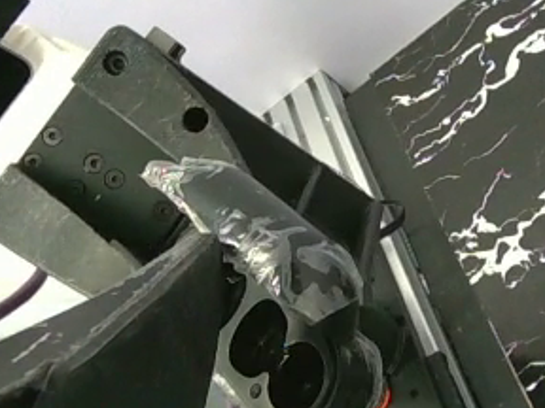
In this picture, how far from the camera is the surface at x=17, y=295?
The surface at x=17, y=295 sits about 41.3 centimeters away.

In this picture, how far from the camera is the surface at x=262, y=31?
The surface at x=262, y=31 sits about 70.3 centimeters away.

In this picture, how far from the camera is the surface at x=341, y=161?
The surface at x=341, y=161 sits about 67.4 centimeters away.

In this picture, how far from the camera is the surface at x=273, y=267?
The surface at x=273, y=267 sits about 14.7 centimeters away.

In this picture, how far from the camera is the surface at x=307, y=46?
The surface at x=307, y=46 sits about 72.5 centimeters away.

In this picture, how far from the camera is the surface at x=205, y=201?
The surface at x=205, y=201 sits about 16.2 centimeters away.

